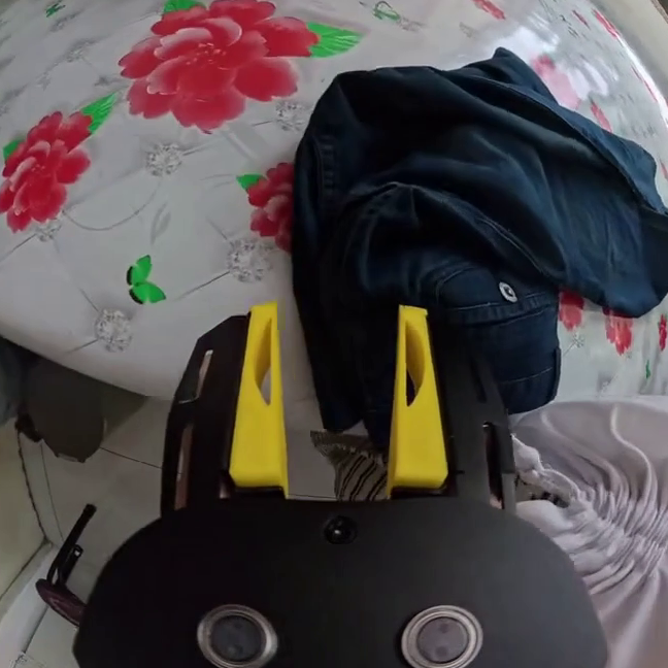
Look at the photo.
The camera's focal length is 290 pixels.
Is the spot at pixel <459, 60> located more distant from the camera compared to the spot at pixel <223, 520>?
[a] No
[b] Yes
[b]
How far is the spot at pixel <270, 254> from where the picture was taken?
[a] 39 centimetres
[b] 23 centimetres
[b]
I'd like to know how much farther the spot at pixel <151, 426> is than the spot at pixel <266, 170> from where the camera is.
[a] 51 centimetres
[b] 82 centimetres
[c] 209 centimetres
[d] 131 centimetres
[b]
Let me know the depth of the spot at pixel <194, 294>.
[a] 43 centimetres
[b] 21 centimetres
[b]
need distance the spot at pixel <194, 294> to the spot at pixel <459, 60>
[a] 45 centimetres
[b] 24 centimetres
[a]
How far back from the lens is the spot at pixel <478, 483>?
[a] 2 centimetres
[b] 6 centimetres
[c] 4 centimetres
[b]
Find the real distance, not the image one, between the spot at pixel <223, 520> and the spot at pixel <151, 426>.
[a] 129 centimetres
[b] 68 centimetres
[a]
